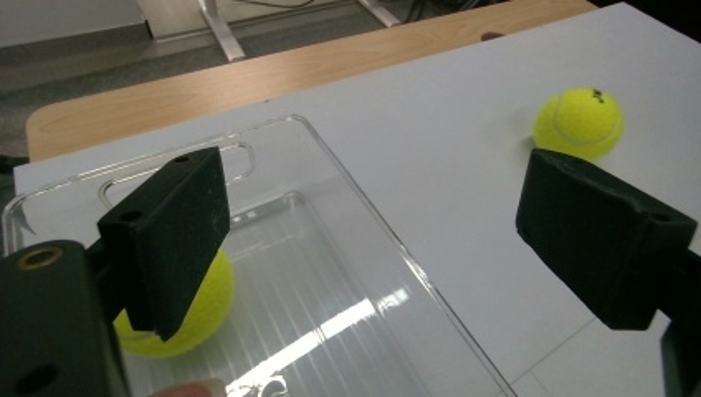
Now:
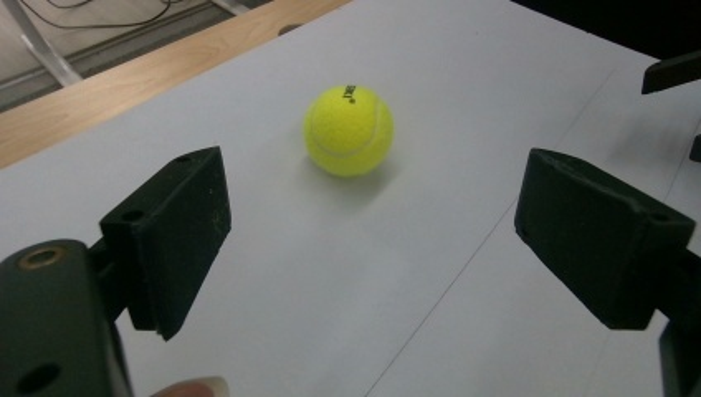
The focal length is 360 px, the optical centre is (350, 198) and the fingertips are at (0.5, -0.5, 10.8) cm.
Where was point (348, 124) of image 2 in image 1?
[594, 119]
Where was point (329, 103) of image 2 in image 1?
[579, 99]
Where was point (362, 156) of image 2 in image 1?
[595, 148]
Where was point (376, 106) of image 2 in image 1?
[618, 109]
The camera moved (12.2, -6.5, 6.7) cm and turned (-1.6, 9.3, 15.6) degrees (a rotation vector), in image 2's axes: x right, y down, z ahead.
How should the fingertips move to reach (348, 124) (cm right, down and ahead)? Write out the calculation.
Same point in image 1: (594, 119)
Lens distortion: small
Without the rotation = (594, 119) rotated by (1.6, -9.3, -15.6) degrees = (491, 65)
Shift in x = 491 - 348 = 143 px
Pixels from centre = 491 - 350 = 141 px
Depth = (focal length · move right - pixels from centre · move ahead) / shift = (360 · 12.2 - 141 · 6.7) / 143 = (4392 - 944.7) / 143 = 3447.3 / 143 = 24.1 cm
Right of the camera = (x - centre x) · depth / focal length = (348 - 350) · 24.1 / 360 = -0.1 cm
Down from the camera = (y - centre y) · depth / focal length = (124 - 198) · 24.1 / 360 = -5.0 cm
From the fingertips = (right, down, depth) - fingertips = (-0.1, -5.0, 24.1) - (0.5, -0.5, 10.8) = (-0.6, -4.5, 13.3) cm
Between the fingers? no
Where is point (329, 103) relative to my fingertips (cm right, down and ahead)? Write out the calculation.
Same point in image 1: (579, 99)
Lens distortion: small
Without the rotation = (579, 99) rotated by (1.6, -9.3, -15.6) degrees = (474, 50)
Shift in x = 474 - 329 = 145 px
Pixels from centre = 474 - 350 = 124 px
Depth = (focal length · move right - pixels from centre · move ahead) / shift = (360 · 12.2 - 124 · 6.7) / 145 = (4392 - 830.8) / 145 = 3561.2 / 145 = 24.6 cm
Right of the camera = (x - centre x) · depth / focal length = (329 - 350) · 24.6 / 360 = -1.4 cm
Down from the camera = (y - centre y) · depth / focal length = (103 - 198) · 24.6 / 360 = -6.5 cm
From the fingertips = (right, down, depth) - fingertips = (-1.4, -6.5, 24.6) - (0.5, -0.5, 10.8) = (-1.9, -6.0, 13.8) cm
Between the fingers? no
